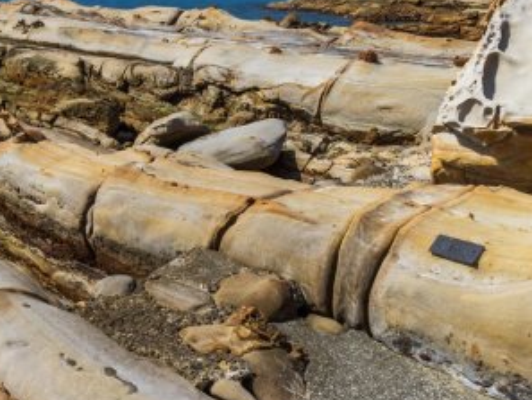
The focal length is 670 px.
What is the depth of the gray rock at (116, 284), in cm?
592.2
